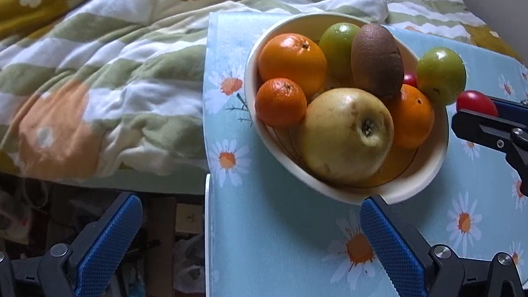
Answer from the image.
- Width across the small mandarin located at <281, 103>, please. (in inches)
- approximately 1.4 in
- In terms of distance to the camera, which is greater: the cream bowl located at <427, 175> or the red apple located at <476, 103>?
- the cream bowl
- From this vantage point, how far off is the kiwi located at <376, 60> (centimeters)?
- approximately 17.4 cm
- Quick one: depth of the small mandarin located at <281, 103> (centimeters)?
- approximately 17.3 cm
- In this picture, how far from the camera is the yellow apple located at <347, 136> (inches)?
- approximately 6.1 in
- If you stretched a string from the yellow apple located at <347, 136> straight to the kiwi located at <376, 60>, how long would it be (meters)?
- approximately 0.067 m
